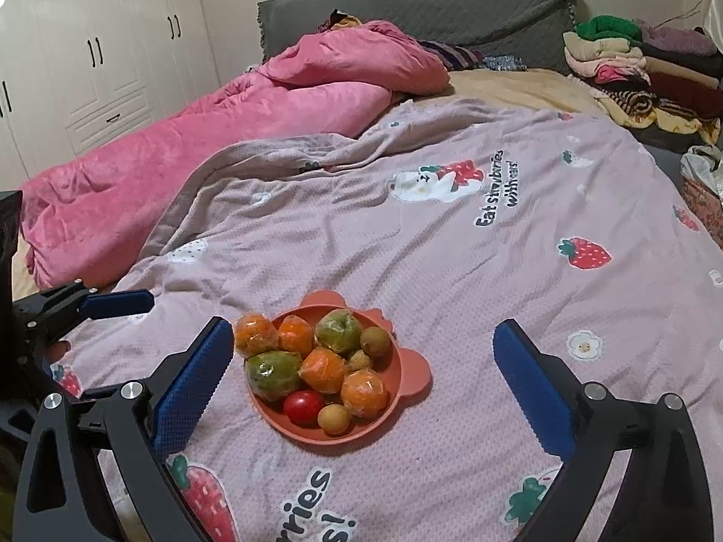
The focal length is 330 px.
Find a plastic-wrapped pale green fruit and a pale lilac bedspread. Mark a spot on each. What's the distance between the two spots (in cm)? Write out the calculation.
Plastic-wrapped pale green fruit: at (338, 328), depth: about 27.0 cm
Pale lilac bedspread: at (441, 219), depth: about 42.1 cm
Gap in the image plane: about 16.0 cm
Depth gap = 42.1 - 27.0 = 15.1 cm
Straight-line distance = sqrt(gap in the image plane^2 + depth gap^2) = sqrt(16.0^2 + 15.1^2) = 22.0 cm
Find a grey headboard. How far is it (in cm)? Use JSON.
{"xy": [497, 14], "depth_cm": 146.5}
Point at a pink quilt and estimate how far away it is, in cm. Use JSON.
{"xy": [91, 211], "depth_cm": 40.5}
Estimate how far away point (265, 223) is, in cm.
46.7
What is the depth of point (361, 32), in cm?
90.0
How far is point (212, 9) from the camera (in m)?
2.112
